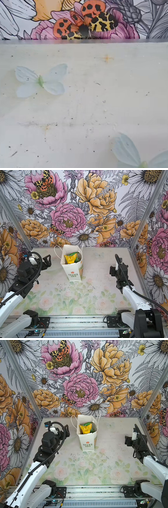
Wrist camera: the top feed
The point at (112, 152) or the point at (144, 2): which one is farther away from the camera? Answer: the point at (144, 2)
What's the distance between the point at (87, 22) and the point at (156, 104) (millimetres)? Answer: 251 mm
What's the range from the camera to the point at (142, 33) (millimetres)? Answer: 497 mm
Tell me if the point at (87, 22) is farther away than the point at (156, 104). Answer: yes
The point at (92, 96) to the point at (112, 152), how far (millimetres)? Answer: 109 mm
